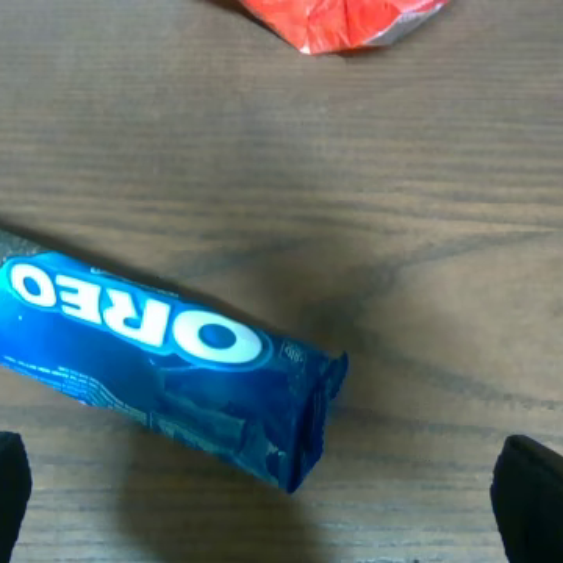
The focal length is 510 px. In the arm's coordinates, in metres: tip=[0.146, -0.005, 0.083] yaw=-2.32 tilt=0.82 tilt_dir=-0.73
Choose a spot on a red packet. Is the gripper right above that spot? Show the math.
Red packet: at (324, 25)
Where the gripper would land: (254, 466)
Gap right in the picture ≈ 0.030 m
Gap up in the picture ≈ 0.196 m
Picture right, in the arm's axes = (cos(yaw), sin(yaw)) = (cos(-2.32), sin(-2.32)) = (-0.681, -0.732)
Picture up, in the arm's axes = (-sin(yaw), cos(yaw)) = (0.732, -0.681)
Move = gap right · picture right + gap up · picture up = 0.030 · (-0.681, -0.732) + 0.196 · (0.732, -0.681) = (0.123, -0.155) m
New position = tip + move = (0.146, -0.005) + (0.123, -0.155) = (0.269, -0.160) m
Distance to move = √(0.123² + (-0.155)²) = 0.198 m
Lined up (within 0.02 m)? 0.198 ≥ 0.02, so no
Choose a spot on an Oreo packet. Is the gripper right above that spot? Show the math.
Oreo packet: at (224, 383)
Where the gripper would land: (254, 466)
Gap right in the picture ≈ -0.009 m
Gap up in the picture ≈ 0.024 m
Picture right, in the arm's axes = (cos(yaw), sin(yaw)) = (cos(-2.32), sin(-2.32)) = (-0.681, -0.732)
Picture up, in the arm's axes = (-sin(yaw), cos(yaw)) = (0.732, -0.681)
Move = gap right · picture right + gap up · picture up = -0.009 · (-0.681, -0.732) + 0.024 · (0.732, -0.681) = (0.024, -0.010) m
New position = tip + move = (0.146, -0.005) + (0.024, -0.010) = (0.170, -0.015) m
Distance to move = √(0.024² + (-0.010)²) = 0.026 m
Lined up (within 0.02 m)? 0.026 ≥ 0.02, so no
